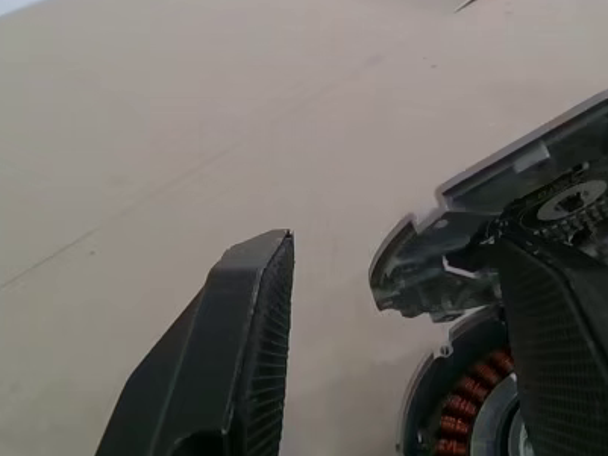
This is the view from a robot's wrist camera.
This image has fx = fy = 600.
Tell me the depth offset from point 501,161 to point 55,153. Measure in inches. Answer in JSON.
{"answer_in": 9.7}
Say whether point 542,450 sits closer to the lens than point 246,149 does. Answer in JSON.
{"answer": true}
Let me know the depth of point 499,32. Measure in inches. Answer in JSON.
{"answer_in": 14.0}
